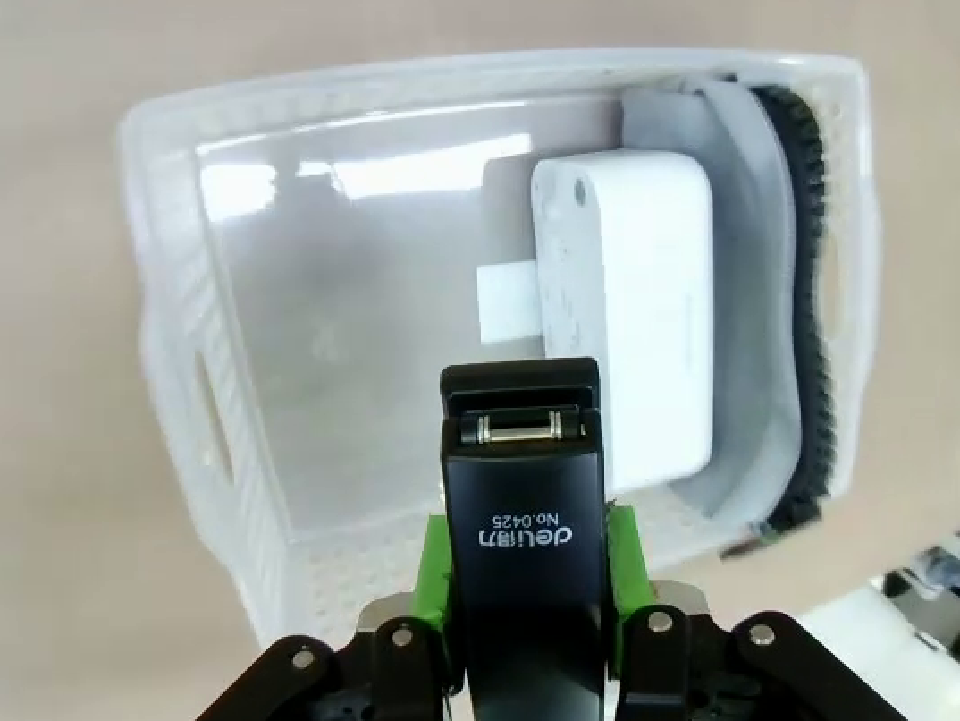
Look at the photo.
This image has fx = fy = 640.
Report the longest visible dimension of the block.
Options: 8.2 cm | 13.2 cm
13.2 cm
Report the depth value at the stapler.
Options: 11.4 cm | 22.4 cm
11.4 cm
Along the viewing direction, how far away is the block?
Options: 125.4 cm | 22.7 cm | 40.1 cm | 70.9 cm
22.7 cm
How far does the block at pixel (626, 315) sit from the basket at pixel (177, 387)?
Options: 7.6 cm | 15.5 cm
15.5 cm
